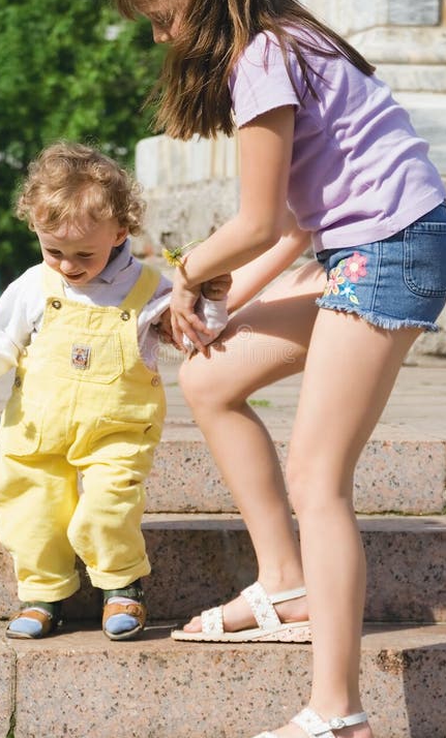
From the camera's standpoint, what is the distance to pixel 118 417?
3.86 meters

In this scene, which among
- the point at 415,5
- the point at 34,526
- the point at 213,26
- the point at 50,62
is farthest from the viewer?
the point at 50,62

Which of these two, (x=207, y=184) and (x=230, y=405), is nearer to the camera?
(x=230, y=405)

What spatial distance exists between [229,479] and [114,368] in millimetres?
412

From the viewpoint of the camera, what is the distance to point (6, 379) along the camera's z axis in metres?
6.84

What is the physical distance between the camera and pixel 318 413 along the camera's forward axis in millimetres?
3306

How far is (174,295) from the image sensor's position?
11.6ft

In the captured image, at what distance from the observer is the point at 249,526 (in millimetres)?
3742

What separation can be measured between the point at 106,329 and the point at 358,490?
38.7 inches

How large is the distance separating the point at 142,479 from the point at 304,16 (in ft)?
3.94

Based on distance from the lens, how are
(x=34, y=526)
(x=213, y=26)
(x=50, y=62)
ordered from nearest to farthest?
(x=213, y=26) → (x=34, y=526) → (x=50, y=62)

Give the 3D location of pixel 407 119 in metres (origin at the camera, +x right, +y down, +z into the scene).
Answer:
(0.40, -0.54, 3.46)

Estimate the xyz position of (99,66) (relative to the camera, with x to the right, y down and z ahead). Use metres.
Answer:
(-1.73, -4.26, 22.54)

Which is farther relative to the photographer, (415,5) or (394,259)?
(415,5)

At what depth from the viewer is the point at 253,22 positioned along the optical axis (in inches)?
128

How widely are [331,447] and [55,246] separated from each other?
3.10ft

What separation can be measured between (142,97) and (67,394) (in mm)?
20372

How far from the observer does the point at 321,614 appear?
10.9 feet

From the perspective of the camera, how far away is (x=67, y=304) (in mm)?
3927

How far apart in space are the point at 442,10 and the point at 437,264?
454 cm

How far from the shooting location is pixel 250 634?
375 centimetres

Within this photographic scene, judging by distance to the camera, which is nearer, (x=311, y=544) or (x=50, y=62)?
(x=311, y=544)

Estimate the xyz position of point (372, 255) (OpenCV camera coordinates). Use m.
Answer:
(0.31, -0.23, 3.30)
